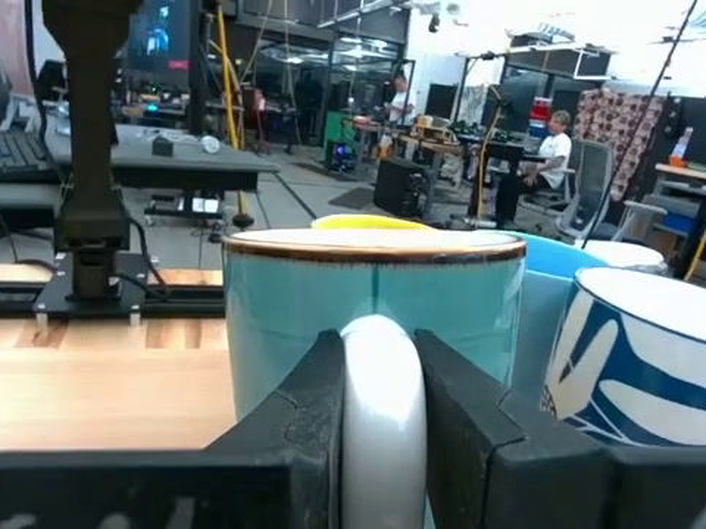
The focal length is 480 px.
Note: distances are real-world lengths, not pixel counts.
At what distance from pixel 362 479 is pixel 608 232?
3.590 metres

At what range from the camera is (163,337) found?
587mm

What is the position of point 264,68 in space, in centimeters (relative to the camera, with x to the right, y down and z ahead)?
(-95.0, -208.6, 501.9)

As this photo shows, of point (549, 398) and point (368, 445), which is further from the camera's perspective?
point (549, 398)

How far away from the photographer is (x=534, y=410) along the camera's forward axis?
68mm

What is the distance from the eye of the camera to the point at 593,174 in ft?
10.273

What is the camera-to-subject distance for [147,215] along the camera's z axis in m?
3.550

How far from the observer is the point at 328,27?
494.7 cm

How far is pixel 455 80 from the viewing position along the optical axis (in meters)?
5.011

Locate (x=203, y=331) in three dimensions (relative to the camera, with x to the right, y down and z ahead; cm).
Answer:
(-19.7, 8.8, 61.9)

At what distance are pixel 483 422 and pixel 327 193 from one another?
5.009m

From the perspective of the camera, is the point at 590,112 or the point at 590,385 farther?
the point at 590,112

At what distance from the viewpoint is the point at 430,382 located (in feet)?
0.281

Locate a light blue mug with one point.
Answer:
[375,331]

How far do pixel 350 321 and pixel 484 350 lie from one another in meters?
0.037

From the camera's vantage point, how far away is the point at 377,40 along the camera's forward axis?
5.003 meters

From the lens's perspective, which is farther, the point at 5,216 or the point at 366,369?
the point at 5,216
